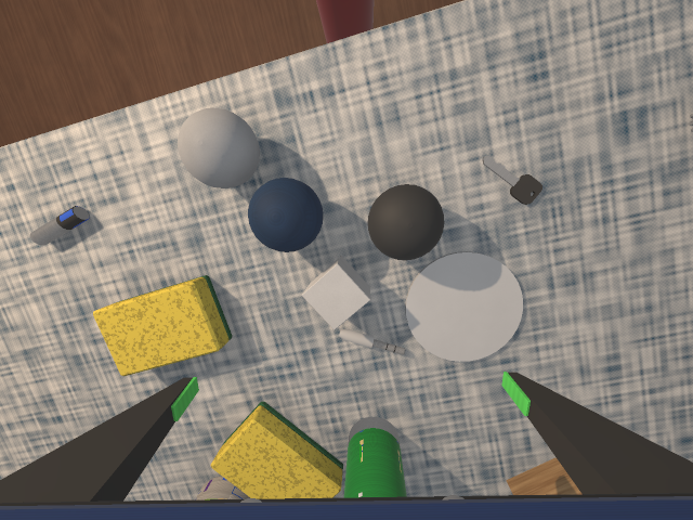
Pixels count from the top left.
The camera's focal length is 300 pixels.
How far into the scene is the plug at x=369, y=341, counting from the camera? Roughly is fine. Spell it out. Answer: Twenty-seven centimetres.
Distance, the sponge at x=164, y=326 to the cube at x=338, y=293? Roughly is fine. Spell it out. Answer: Sixteen centimetres.
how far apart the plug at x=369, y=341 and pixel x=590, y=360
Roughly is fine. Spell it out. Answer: Twenty centimetres.
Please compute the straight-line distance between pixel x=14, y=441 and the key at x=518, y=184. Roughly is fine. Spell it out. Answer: Fifty-seven centimetres.
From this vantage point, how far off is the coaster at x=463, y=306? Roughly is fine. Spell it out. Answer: Twenty-six centimetres.
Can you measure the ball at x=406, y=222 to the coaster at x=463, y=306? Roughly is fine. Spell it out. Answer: Eleven centimetres.
